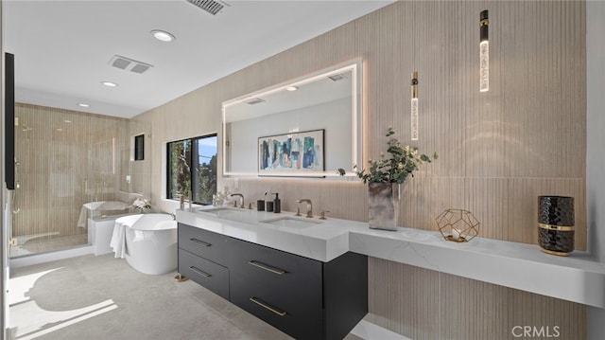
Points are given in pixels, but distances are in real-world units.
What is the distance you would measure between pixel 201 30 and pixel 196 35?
112 millimetres

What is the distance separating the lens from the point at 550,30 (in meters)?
1.34

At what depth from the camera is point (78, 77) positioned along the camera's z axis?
3238 millimetres

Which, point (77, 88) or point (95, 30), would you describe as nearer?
point (95, 30)

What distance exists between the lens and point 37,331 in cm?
207

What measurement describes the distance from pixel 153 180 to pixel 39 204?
1614 millimetres

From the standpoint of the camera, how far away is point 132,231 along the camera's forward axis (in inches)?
128

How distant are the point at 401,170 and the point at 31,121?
5.36 m

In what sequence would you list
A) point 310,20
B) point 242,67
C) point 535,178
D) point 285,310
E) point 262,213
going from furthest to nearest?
point 242,67
point 262,213
point 310,20
point 285,310
point 535,178

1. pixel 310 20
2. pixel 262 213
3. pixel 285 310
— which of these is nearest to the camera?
pixel 285 310

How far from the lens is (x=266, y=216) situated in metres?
2.33

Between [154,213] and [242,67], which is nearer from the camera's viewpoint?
[242,67]

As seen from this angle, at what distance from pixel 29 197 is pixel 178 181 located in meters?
2.19

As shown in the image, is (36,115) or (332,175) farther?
(36,115)

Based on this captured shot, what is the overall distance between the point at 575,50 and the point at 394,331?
6.50ft

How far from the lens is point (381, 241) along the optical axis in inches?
62.3

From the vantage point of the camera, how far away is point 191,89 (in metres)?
3.74

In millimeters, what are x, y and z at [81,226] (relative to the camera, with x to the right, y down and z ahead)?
(-3708, 953, 4242)

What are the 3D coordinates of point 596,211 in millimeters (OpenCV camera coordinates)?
(1380, 196, 1188)

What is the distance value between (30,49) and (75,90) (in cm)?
134

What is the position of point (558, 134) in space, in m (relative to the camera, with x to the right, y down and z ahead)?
(1.34, -0.18, 1.33)

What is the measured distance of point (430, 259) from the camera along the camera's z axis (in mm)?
1408

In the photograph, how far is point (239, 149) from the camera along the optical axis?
9.89 ft
